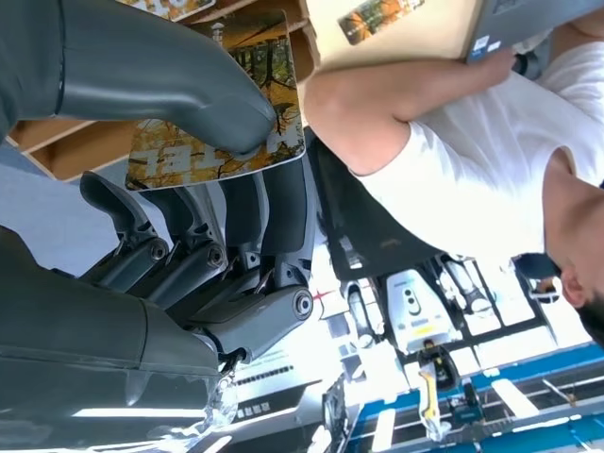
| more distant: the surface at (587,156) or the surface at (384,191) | The surface at (587,156). |
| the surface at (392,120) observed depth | 48.1 cm. |
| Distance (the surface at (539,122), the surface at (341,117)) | 32.2 cm. |
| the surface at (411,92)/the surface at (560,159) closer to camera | The surface at (411,92). |
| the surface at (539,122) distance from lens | 60.9 cm. |
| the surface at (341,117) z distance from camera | 46.1 cm. |
